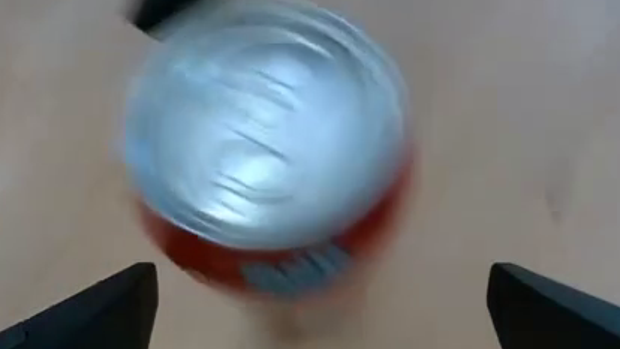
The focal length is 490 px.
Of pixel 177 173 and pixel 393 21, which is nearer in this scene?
pixel 177 173

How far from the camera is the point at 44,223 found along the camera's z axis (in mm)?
220

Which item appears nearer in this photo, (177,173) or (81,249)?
(177,173)

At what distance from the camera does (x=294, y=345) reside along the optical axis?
193mm

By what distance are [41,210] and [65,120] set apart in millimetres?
49

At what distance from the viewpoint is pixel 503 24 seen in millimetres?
245

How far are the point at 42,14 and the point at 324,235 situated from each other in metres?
0.242

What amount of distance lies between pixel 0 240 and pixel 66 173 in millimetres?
44

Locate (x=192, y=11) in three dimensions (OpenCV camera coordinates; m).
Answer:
(-0.036, -0.049, 0.147)

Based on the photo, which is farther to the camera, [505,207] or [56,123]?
[56,123]

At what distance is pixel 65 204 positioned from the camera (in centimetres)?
22.3

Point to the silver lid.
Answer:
[267, 126]

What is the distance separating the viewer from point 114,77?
249mm

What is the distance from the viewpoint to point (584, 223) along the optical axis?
20.6 centimetres

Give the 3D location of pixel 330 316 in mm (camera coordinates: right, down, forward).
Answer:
(8, 58, 197)

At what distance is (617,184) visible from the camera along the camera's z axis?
0.211 metres

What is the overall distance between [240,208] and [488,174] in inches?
5.31

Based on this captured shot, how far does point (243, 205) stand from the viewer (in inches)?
4.74
